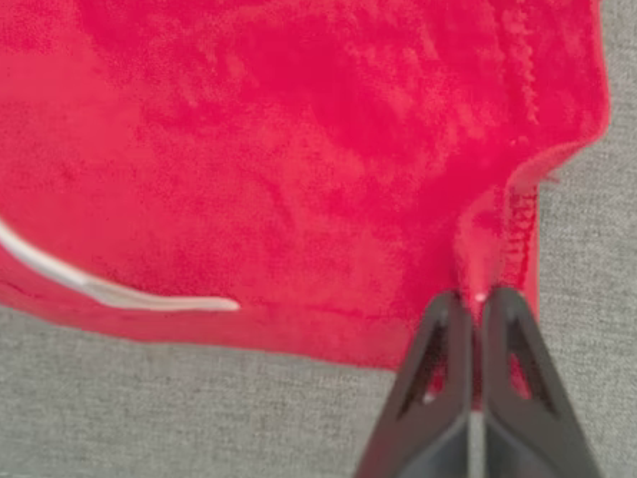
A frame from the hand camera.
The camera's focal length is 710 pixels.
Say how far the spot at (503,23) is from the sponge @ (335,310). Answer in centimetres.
sponge not found
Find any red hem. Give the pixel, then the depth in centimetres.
(520,208), 14.1 centimetres
